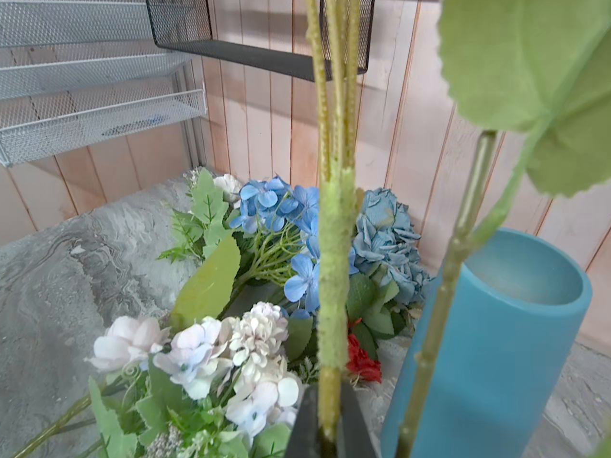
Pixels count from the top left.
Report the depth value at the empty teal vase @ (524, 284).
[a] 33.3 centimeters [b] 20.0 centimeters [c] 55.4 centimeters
b
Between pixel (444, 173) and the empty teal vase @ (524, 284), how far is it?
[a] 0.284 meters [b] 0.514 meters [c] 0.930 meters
a
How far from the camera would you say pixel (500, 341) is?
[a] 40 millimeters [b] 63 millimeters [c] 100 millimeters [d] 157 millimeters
d
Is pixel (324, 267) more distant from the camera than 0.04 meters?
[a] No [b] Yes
b
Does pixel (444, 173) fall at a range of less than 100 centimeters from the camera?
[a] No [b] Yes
b
